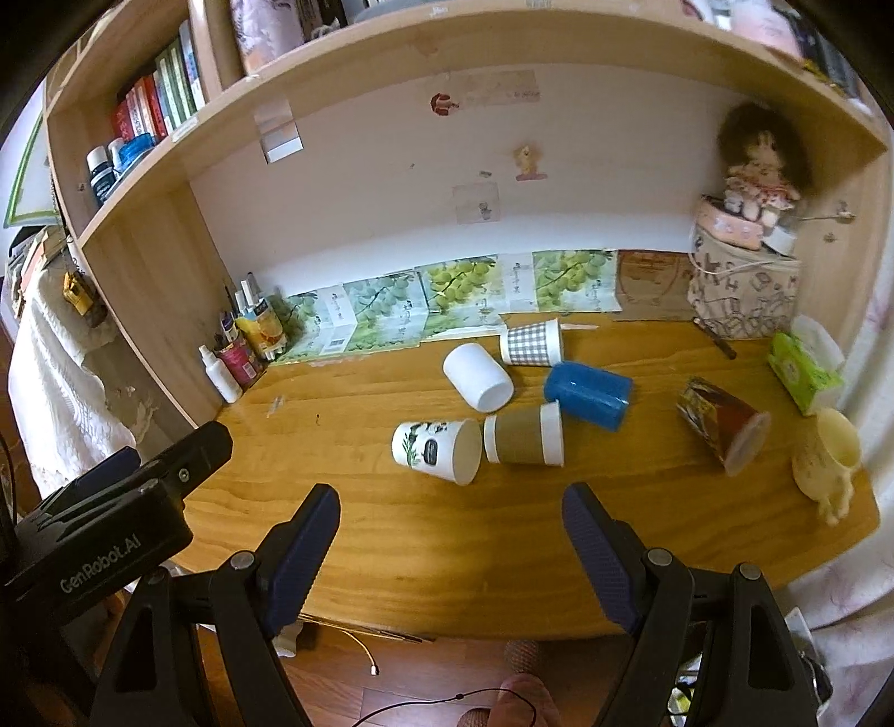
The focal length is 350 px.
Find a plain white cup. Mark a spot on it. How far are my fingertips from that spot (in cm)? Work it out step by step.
Where the fingertips would meet: at (455, 490), depth ≈ 12.9 cm
Plain white cup: at (478, 376), depth ≈ 43.2 cm
Ahead = object depth − fingertip depth = 43.2 − 12.9 = 30.3 cm
Right of the fingertips ≈ 3.2 cm
Down from the fingertips ≈ -6.0 cm
Total distance = √(ahead² + right² + down²) = √(30.3² + 3.2² + (-6.0)²) = 31.1 cm
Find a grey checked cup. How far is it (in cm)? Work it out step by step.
Pixel: (531, 343)
Opposite edges: (528, 324), (534, 366)
Size in the image = √((534 − 528)² + (366 − 324)²) = 42 px
Actual size ≈ 5.9 cm
Distance = focal length × actual size / size in the image = 350 × 5.9 / 42 = 49.2 cm
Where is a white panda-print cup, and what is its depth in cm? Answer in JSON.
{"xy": [436, 451], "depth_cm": 35.0}
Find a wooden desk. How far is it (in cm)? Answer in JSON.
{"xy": [425, 537], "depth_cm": 34.4}
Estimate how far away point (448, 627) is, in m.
0.27
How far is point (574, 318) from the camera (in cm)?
56.3
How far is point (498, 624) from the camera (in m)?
0.27
